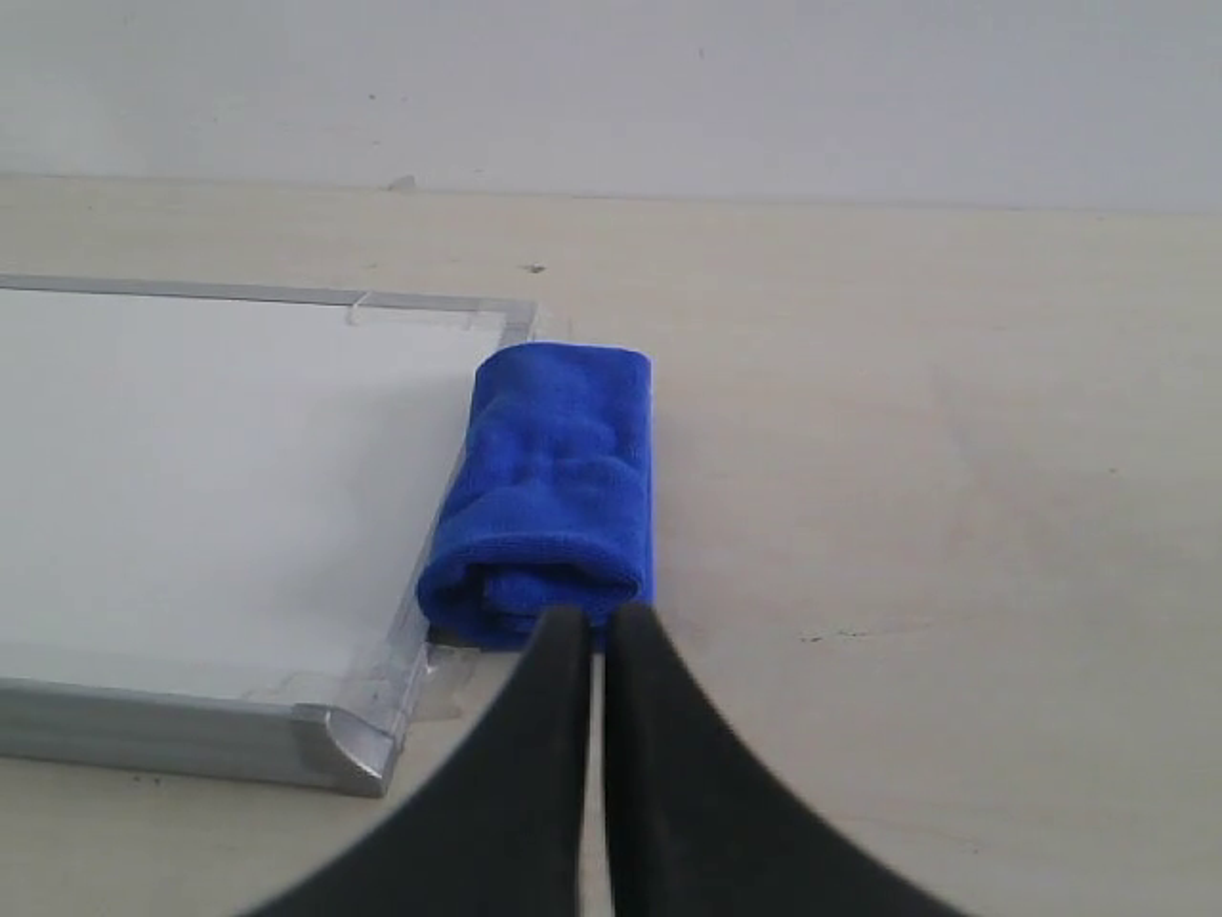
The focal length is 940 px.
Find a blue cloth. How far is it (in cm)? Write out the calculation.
Pixel: (554, 497)
Opposite edges: (445, 495), (653, 495)
Size in the image = 653 − 445 = 208 px
Physical size ≈ 8.1 cm
Depth = focal length × physical size ÷ size in the image = 940 × 8.1 ÷ 208 = 36.6 cm
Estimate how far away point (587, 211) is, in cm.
65.0
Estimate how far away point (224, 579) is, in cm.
36.2
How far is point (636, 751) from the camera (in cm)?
8.5
